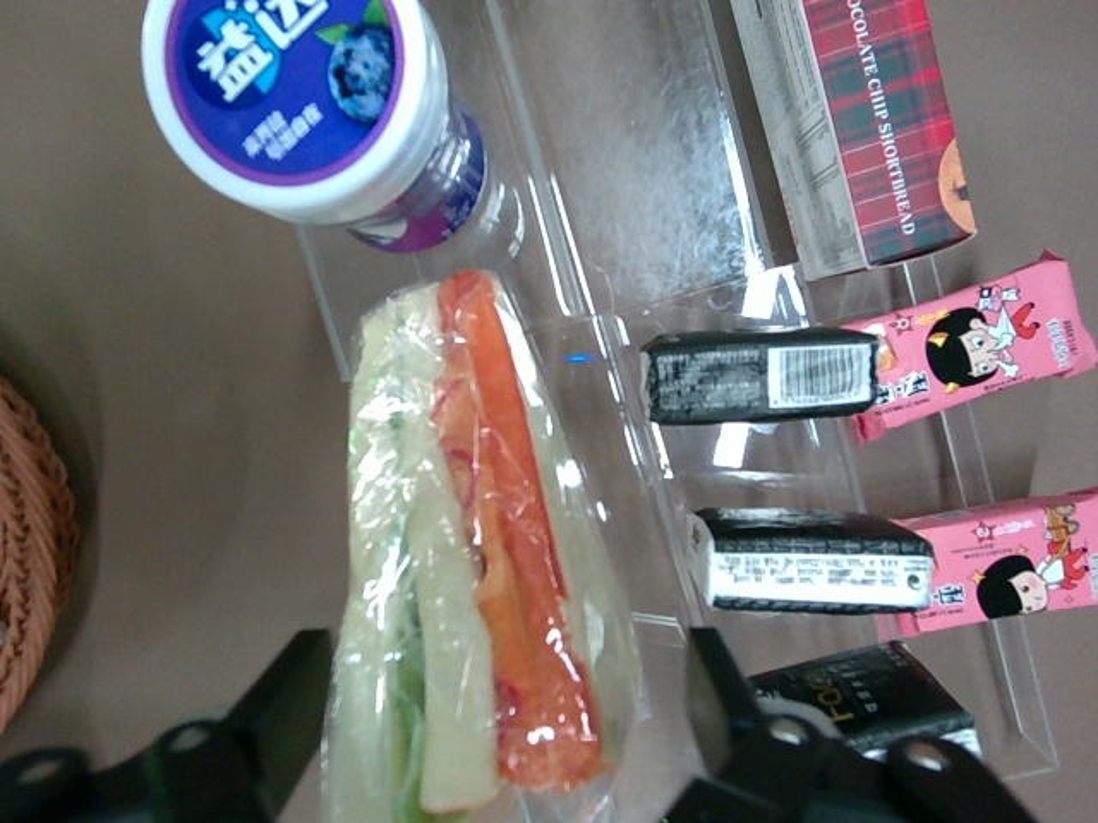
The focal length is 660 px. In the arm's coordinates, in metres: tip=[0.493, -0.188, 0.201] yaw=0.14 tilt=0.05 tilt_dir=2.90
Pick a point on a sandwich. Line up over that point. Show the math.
Sandwich: pixel (482, 585)
Going straight down, the gripper lands at: (514, 639)
Offset right in the picture ≈ -0.004 m
Offset up in the picture ≈ 0.020 m
Picture right, in the arm's axes = (cos(yaw), sin(yaw)) = (cos(0.14), sin(0.14)) = (0.990, 0.140)
Picture up, in the arm's axes = (-sin(yaw), cos(yaw)) = (-0.140, 0.990)
Move = offset right · picture right + offset up · picture up = -0.004 · (0.990, 0.140) + 0.020 · (-0.140, 0.990) = (-0.007, 0.019) m
New position = tip + move = (0.493, -0.188) + (-0.007, 0.019) = (0.486, -0.169) m
Length of the move = √((-0.007)² + 0.019²) = 0.02025 m
Lined up to begin with (within 0.02 m)? 0.02025 ≥ 0.02, so no
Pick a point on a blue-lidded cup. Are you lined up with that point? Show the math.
Blue-lidded cup: pixel (311, 103)
Going straight down, the gripper lands at: (514, 639)
Offset right in the picture ≈ -0.032 m
Offset up in the picture ≈ 0.114 m
Picture right, in the arm's axes = (cos(yaw), sin(yaw)) = (cos(0.14), sin(0.14)) = (0.990, 0.140)
Picture up, in the arm's axes = (-sin(yaw), cos(yaw)) = (-0.140, 0.990)
Move = offset right · picture right + offset up · picture up = -0.032 · (0.990, 0.140) + 0.114 · (-0.140, 0.990) = (-0.048, 0.108) m
New position = tip + move = (0.493, -0.188) + (-0.048, 0.108) = (0.445, -0.080) m
Length of the move = √((-0.048)² + 0.108²) = 0.118 m
Lined up (within 0.02 m)? 0.118 ≥ 0.02, so no
